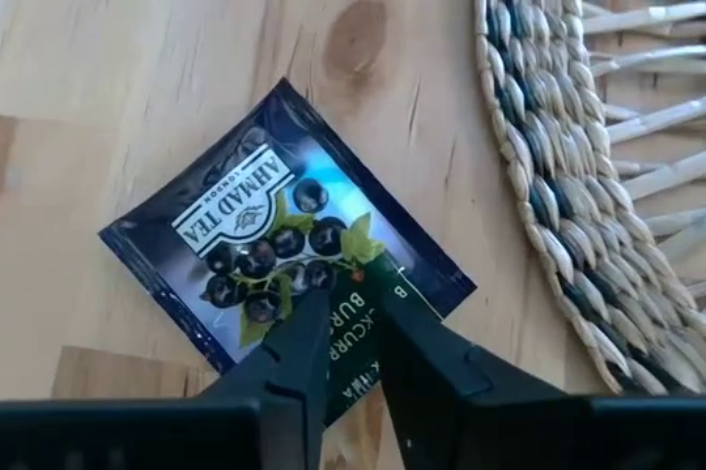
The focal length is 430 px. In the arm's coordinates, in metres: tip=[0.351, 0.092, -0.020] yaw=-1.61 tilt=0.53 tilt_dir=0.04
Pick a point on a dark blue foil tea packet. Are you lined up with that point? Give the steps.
Dark blue foil tea packet: at (276, 222)
Where the gripper would land: (359, 308)
Gap right in the picture ≈ -0.020 m
Gap up in the picture ≈ 0.020 m
Picture right, in the arm's axes = (cos(yaw), sin(yaw)) = (cos(-1.61), sin(-1.61)) = (-0.039, -0.999)
Picture up, in the arm's axes = (-sin(yaw), cos(yaw)) = (0.999, -0.039)
Move = gap right * picture right + gap up * picture up = -0.020 * (-0.039, -0.999) + 0.020 * (0.999, -0.039) = (0.021, 0.019) m
Goal = tip + move = (0.351, 0.092) + (0.021, 0.019) = (0.372, 0.111) m
Length of the move = sqrt(0.021^2 + 0.019^2) = 0.028 m
Lined up (within 0.02 m)? 0.028 >= 0.02, so no
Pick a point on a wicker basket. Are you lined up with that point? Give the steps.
Wicker basket: at (651, 338)
Where the gripper would land: (359, 308)
Gap right in the picture ≈ 0.063 m
Gap up in the picture ≈ -0.006 m
Picture right, in the arm's axes = (cos(yaw), sin(yaw)) = (cos(-1.61), sin(-1.61)) = (-0.039, -0.999)
Picture up, in the arm's axes = (-sin(yaw), cos(yaw)) = (0.999, -0.039)
Move = gap right * picture right + gap up * picture up = 0.063 * (-0.039, -0.999) + (-0.006) * (0.999, -0.039) = (-0.008, -0.063) m
Goal = tip + move = (0.351, 0.092) + (-0.008, -0.063) = (0.343, 0.029) m
Length of the move = sqrt((-0.008)^2 + (-0.063)^2) = 0.064 m
Lined up (within 0.02 m)? 0.064 >= 0.02, so no
